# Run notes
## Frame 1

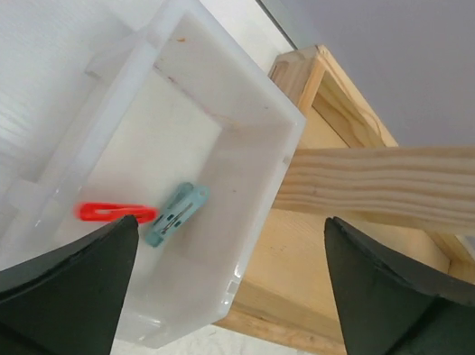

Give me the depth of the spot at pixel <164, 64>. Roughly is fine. around 24 cm
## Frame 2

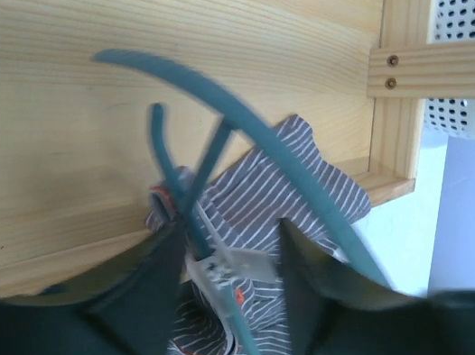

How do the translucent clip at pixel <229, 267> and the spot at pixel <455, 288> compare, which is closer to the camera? the translucent clip at pixel <229, 267>
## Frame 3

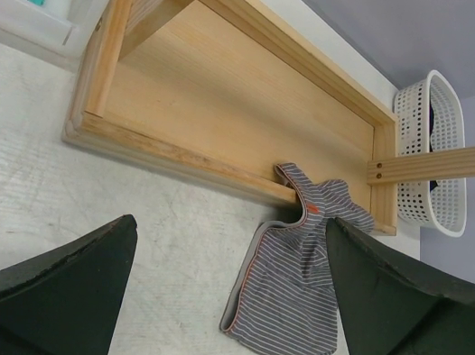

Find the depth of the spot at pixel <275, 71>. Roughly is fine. around 52 cm
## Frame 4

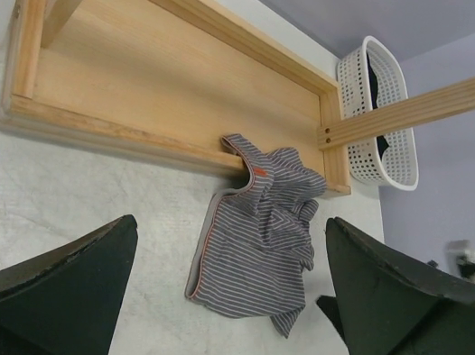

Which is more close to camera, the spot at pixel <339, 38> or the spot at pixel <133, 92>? the spot at pixel <133, 92>
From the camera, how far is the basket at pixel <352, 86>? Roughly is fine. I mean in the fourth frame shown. around 79 cm
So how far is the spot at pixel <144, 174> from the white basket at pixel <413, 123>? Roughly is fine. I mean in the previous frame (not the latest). around 61 cm
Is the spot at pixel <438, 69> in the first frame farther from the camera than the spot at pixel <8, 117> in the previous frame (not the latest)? yep
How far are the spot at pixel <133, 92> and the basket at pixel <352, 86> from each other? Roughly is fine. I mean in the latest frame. around 53 cm
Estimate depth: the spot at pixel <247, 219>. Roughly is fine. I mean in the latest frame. around 52 cm
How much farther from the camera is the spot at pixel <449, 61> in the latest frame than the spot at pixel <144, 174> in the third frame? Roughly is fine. 52 cm
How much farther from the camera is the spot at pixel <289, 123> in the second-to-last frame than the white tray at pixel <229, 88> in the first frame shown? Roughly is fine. 30 cm
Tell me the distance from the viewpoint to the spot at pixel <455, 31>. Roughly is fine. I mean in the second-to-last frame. around 68 cm
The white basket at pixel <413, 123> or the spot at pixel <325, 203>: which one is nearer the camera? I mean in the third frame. the spot at pixel <325, 203>
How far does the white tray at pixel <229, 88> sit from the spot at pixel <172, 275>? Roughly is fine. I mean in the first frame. around 13 cm
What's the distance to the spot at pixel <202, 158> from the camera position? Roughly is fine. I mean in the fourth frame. around 43 cm
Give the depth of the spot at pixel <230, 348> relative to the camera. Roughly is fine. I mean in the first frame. around 32 cm
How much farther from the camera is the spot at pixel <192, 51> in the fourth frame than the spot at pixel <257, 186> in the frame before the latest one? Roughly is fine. 11 cm
